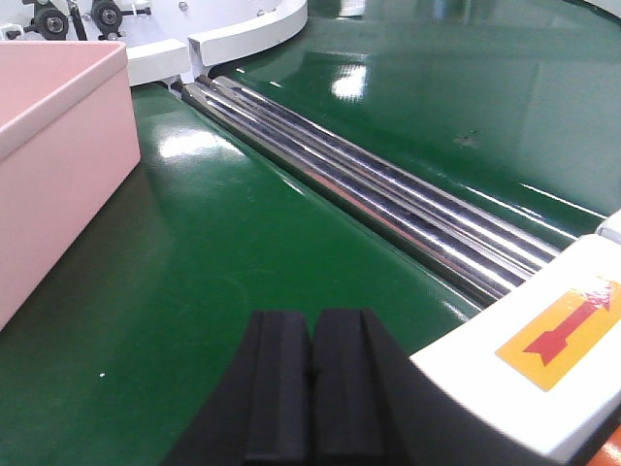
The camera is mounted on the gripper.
farther item, the yellow label at (563,331) vs pixel (41,90): pixel (41,90)
pixel (248,126) depth (mm): 509
camera-to-pixel (370,380) distance (mm): 86
point-to-point distance pixel (30,175)–the yellow label at (563,331) (mm): 301
pixel (125,242) observed depth (mm): 346
depth to pixel (571,220) (mm): 355
